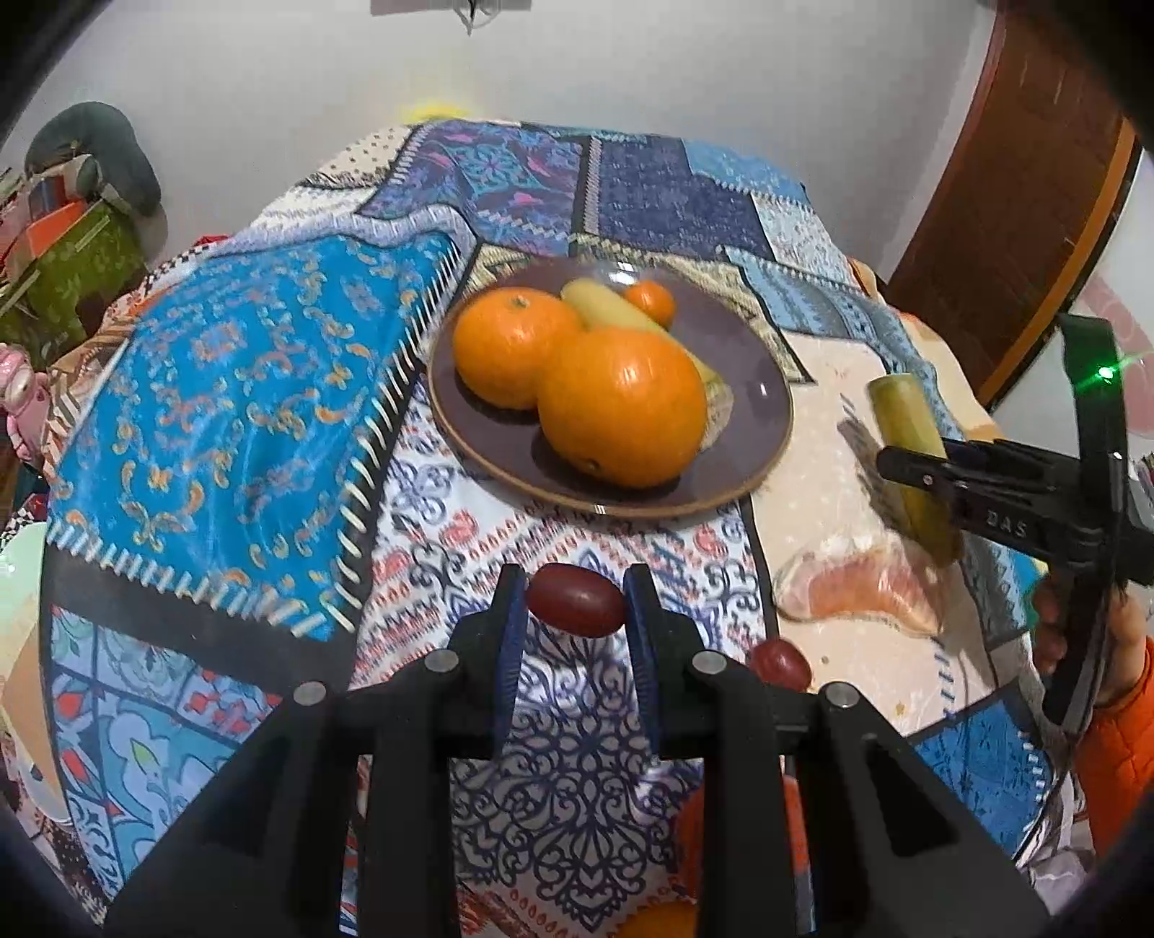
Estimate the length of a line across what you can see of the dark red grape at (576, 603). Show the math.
Actual size: about 1.9 cm
Endpoints: (568, 633), (586, 568)
Size in the image = sqrt((586 - 568)^2 + (633 - 568)^2) = 67 px
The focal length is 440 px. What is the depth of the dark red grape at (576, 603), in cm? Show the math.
Distance = focal length * actual size / size in the image = 440 * 1.9 / 67 = 12.5 cm
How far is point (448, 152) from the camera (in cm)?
34.2
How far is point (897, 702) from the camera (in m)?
0.140
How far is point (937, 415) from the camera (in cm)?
28.0
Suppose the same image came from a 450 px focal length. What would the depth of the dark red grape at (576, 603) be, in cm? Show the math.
Distance = focal length * actual size / size in the image = 450 * 1.9 / 67 = 12.8 cm
